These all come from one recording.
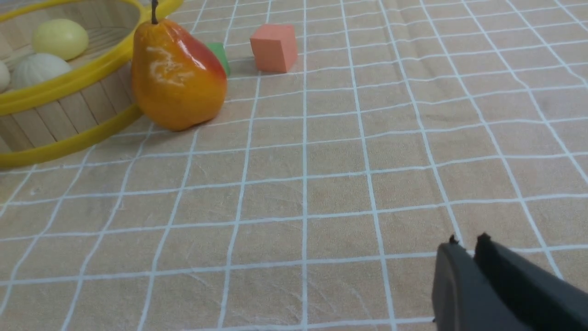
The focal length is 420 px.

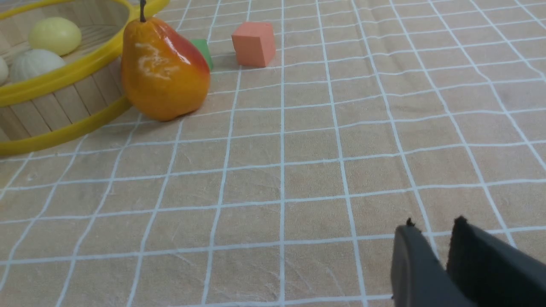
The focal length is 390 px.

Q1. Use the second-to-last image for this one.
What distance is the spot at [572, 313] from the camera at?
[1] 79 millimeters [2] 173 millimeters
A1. [1] 79 millimeters

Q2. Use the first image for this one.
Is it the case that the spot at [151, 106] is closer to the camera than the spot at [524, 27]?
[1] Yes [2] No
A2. [1] Yes

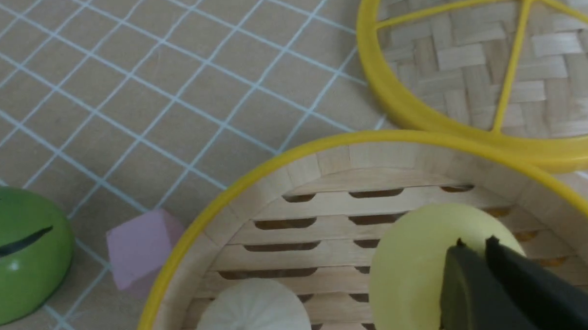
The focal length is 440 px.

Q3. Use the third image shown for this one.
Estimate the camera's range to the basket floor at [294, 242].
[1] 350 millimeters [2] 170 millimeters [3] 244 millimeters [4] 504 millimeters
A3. [3] 244 millimeters

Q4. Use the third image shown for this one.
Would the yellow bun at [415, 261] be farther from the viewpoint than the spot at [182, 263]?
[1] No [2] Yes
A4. [1] No

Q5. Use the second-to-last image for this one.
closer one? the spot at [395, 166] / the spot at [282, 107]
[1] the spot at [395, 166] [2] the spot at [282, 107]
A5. [1] the spot at [395, 166]

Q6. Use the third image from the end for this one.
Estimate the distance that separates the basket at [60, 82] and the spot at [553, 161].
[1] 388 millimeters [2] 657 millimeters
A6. [1] 388 millimeters

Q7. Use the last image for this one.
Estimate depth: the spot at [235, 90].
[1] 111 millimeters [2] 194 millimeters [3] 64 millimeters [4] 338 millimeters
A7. [4] 338 millimeters

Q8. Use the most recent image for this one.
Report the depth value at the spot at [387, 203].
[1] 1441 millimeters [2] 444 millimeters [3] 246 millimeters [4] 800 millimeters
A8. [3] 246 millimeters

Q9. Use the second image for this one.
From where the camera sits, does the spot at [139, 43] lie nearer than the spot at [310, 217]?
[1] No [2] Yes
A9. [1] No

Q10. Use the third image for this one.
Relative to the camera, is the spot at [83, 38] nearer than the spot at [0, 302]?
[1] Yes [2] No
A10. [2] No

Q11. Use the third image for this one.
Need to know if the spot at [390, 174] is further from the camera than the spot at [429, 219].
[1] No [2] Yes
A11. [2] Yes

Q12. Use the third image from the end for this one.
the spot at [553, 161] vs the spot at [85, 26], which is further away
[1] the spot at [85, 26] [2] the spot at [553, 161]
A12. [1] the spot at [85, 26]

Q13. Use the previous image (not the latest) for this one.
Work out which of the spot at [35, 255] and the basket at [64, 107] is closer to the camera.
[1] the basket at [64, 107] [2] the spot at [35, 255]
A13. [2] the spot at [35, 255]

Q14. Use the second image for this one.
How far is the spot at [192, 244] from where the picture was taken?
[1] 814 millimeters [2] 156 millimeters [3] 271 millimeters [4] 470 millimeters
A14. [3] 271 millimeters

